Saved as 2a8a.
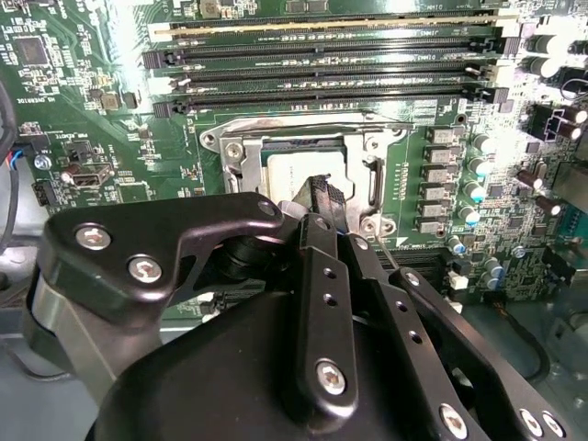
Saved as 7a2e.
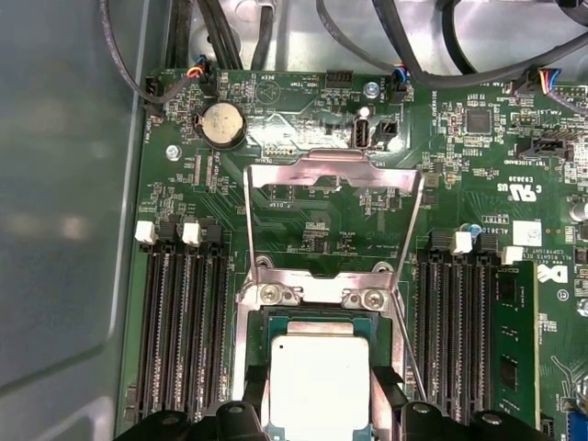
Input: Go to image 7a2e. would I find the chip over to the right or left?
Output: right
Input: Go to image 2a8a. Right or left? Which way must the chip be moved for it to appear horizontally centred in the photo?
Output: right
